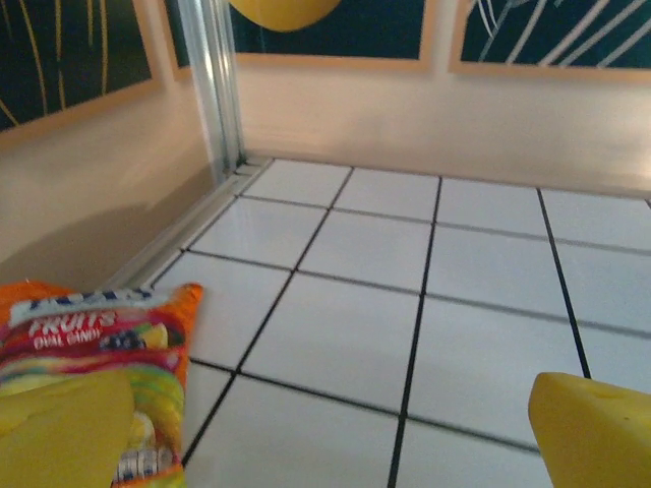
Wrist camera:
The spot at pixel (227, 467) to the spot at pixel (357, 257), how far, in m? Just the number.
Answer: 0.183
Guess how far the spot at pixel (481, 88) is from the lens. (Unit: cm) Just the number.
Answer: 41.7
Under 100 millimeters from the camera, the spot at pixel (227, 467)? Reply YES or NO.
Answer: NO
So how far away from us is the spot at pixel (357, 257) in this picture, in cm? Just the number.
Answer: 32.9
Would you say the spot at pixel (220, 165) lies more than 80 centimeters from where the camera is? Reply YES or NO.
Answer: NO
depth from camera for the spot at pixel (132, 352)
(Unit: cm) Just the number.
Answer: 21.2
